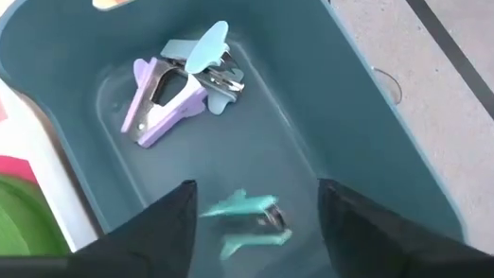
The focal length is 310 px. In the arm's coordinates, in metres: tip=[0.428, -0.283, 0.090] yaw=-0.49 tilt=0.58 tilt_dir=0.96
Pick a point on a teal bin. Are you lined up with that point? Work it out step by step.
Teal bin: pixel (376, 157)
Going straight down, the gripper lands at: (236, 198)
Offset right in the image ≈ 0.072 m
Offset up in the image ≈ 0.022 m
Image right, in the arm's axes = (cos(yaw), sin(yaw)) = (cos(-0.49), sin(-0.49)) = (0.882, -0.471)
Image up, in the arm's axes = (-sin(yaw), cos(yaw)) = (0.471, 0.882)
Move = offset right × image right + offset up × image up = 0.072 × (0.882, -0.471) + 0.022 × (0.471, 0.882) = (0.074, -0.015) m
New position = tip + move = (0.428, -0.283) + (0.074, -0.015) = (0.502, -0.298) m
Length of the move = √(0.074² + (-0.015)²) = 0.076 m
Lined up (within 0.02 m)? 0.076 ≥ 0.02, so no
